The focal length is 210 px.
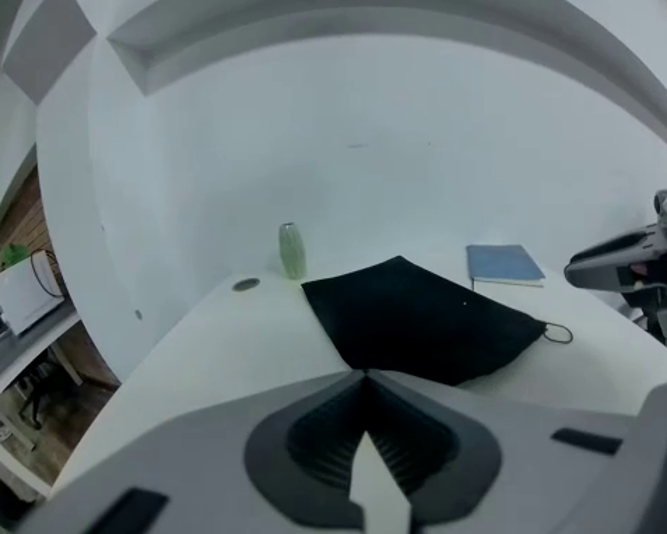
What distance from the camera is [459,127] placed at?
1.259 ft

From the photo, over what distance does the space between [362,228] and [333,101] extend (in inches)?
11.71

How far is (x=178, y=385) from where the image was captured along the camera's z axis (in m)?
0.25

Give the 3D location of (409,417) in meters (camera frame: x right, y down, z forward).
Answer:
(0.028, 0.059, 0.068)

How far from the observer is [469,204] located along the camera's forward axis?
1.484 feet

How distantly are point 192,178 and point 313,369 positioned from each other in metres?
0.53

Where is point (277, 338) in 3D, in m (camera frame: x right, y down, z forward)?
(-0.088, 0.110, 0.315)

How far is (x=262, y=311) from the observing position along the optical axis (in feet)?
1.28

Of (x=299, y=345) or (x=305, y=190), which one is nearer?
(x=299, y=345)

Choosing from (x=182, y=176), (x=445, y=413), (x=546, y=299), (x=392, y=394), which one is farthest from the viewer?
(x=182, y=176)

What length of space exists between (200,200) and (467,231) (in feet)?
2.27

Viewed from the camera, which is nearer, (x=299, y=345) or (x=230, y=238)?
(x=299, y=345)

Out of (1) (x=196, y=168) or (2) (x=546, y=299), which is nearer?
(2) (x=546, y=299)

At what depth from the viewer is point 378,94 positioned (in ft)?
1.24

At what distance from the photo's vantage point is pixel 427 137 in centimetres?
40.4

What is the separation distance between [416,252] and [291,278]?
0.32 m

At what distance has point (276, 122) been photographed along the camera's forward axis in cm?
41.8

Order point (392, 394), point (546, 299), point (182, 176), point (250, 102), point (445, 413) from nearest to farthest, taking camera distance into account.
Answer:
point (445, 413), point (392, 394), point (546, 299), point (250, 102), point (182, 176)

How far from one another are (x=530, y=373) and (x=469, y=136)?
0.50 m

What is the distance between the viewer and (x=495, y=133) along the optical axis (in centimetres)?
37.2

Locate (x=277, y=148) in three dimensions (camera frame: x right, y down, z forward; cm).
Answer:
(-13.1, -26.5, 44.2)

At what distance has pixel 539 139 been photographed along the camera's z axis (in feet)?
1.14

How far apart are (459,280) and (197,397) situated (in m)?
0.47
